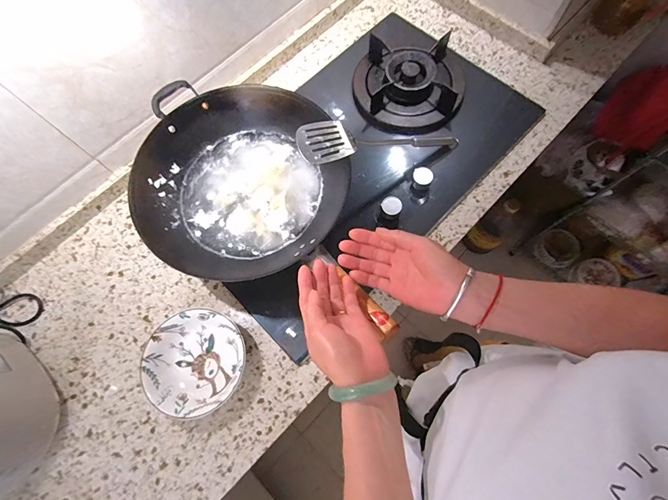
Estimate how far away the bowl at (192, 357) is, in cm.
58.7
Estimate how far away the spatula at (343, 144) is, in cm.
62.6
